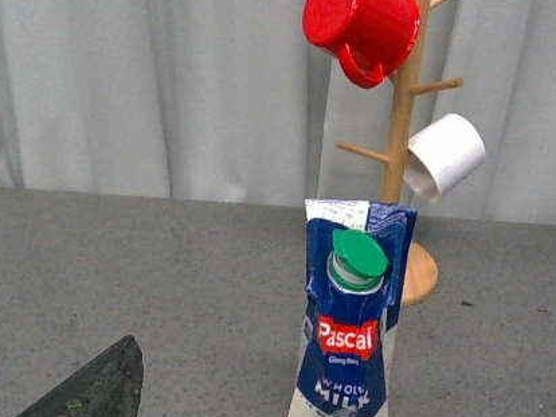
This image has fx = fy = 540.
[request] Length of the cup at (445, 149)?
[reply] 0.091 meters
[request] How wide does the hand have to open to take the cup at (445, 149)?
[reply] 0.062 meters
[request] In terms of distance to the camera, which is greater: the cup at (445, 149) or the red mug?
[reply] the cup
